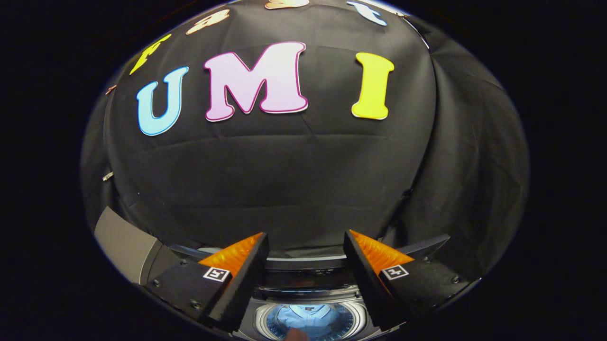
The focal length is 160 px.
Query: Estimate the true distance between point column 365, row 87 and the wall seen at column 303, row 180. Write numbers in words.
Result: nineteen inches
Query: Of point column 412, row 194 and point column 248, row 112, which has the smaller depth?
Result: point column 248, row 112
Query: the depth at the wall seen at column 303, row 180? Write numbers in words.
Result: twenty-five inches
